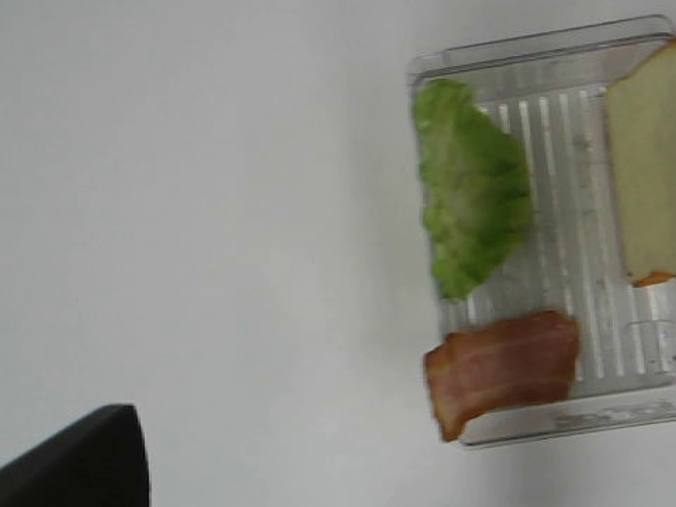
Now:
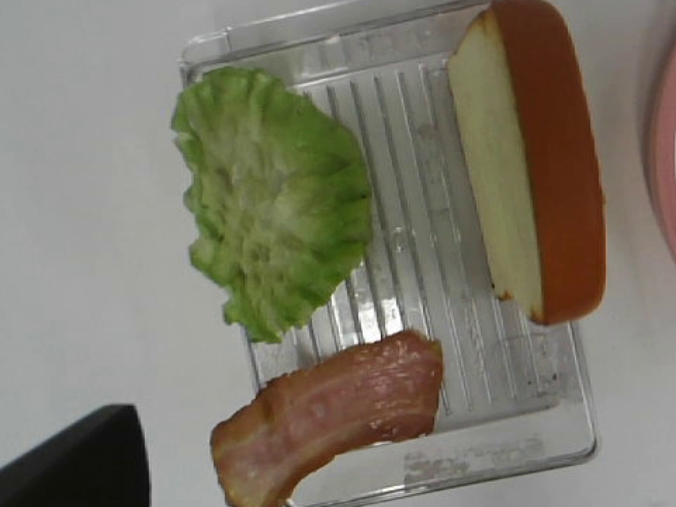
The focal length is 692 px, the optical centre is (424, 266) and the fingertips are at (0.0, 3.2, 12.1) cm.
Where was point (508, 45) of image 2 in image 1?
out of view
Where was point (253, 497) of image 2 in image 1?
[448, 417]
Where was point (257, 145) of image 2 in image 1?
[450, 145]
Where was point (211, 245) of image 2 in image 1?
[433, 211]
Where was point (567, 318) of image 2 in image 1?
out of view
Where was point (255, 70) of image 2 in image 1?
[461, 84]
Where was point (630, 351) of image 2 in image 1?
out of view
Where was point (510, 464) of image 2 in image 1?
[648, 416]
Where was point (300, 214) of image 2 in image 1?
[472, 205]
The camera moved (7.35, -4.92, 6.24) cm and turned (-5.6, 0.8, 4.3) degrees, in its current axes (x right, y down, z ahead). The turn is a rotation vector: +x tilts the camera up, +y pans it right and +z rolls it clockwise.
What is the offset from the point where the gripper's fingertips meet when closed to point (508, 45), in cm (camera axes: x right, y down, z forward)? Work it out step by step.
In image 1: out of view, so can't triangulate
Estimated depth ≈ 18.7 cm
Right of the camera = (x - centre x) * depth / focal length = (508 - 424) * 18.7 / 692 = 2.3 cm
Down from the camera = (y - centre y) * depth / focal length = (45 - 266) * 18.7 / 692 = -6.0 cm
Offset = (right, down, depth) - fingertips = (2.3, -6.0, 18.7) - (0.0, 3.2, 12.1) = (2.3, -9.2, 6.6) cm
Between the fingers? no
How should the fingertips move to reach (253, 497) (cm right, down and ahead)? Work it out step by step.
In image 1: (448, 417)
Lens distortion: small
With the camera's turn undone = (448, 417) rotated by (5.6, -0.8, -4.3) degrees = (447, 346)
Disparity in x = 447 - 253 = 194 px
Pixels from centre = 447 - 424 = 23 px
Depth = (focal length * move right - pixels from centre * move ahead) / disparity = (692 * 7.35 - 23 * 6.24) / 194 = (5086.2 - 143.52) / 194 = 4942.68 / 194 = 25.5 cm
Right of the camera = (x - centre x) * depth / focal length = (253 - 424) * 25.5 / 692 = -6.3 cm
Down from the camera = (y - centre y) * depth / focal length = (497 - 266) * 25.5 / 692 = 8.5 cm
Offset = (right, down, depth) - fingertips = (-6.3, 8.5, 25.5) - (0.0, 3.2, 12.1) = (-6.3, 5.3, 13.4) cm
Between the fingers? no
